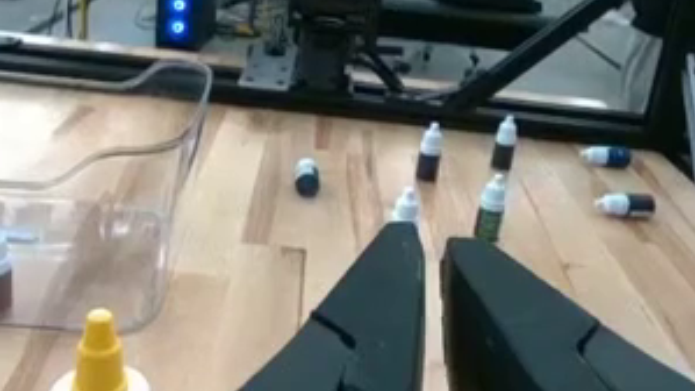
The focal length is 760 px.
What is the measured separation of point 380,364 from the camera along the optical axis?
0.067 metres

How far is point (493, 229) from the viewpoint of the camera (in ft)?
1.516

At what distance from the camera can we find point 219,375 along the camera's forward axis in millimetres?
340

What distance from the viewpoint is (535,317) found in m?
0.076

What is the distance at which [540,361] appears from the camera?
68 mm

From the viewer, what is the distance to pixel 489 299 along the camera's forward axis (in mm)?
81

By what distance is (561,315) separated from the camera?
0.077 meters

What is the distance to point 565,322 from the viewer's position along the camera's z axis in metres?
0.076
